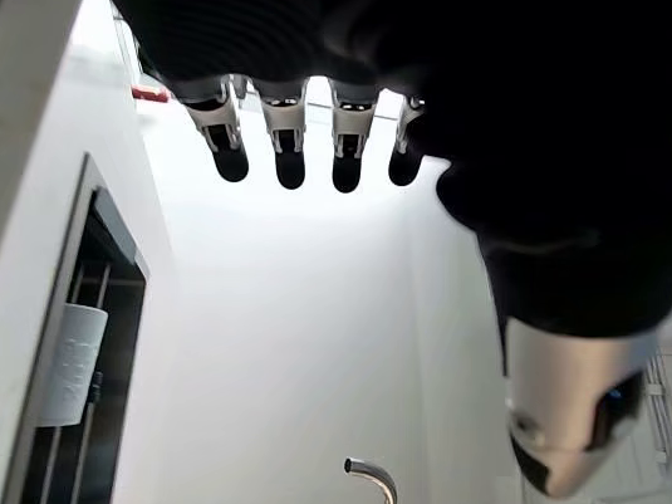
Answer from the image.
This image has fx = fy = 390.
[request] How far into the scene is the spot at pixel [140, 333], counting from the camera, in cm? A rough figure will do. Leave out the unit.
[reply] 65
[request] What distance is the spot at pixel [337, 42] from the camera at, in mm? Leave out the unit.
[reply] 68
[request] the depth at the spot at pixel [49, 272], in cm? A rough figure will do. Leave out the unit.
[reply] 28
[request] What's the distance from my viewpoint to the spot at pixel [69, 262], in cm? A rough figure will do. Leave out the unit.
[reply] 31
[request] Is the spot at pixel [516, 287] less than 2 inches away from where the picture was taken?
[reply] no
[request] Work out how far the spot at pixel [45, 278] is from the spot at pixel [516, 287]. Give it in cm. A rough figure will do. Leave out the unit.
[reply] 31
